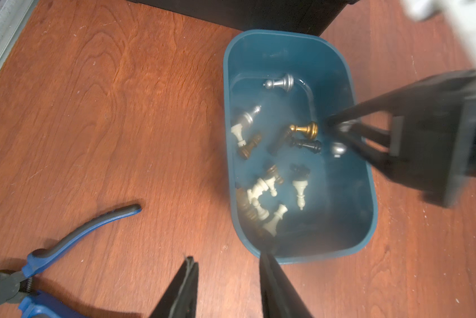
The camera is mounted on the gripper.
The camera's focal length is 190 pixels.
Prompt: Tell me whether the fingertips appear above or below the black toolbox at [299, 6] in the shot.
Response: Below

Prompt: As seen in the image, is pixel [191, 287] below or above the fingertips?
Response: Below

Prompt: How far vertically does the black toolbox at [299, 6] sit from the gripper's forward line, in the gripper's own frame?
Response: 136 mm up

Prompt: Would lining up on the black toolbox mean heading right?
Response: Yep

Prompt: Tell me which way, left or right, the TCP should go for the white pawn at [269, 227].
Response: Right

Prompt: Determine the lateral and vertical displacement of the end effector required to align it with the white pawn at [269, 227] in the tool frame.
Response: 47 mm right, then 95 mm down

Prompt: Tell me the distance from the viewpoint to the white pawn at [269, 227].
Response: 234 mm

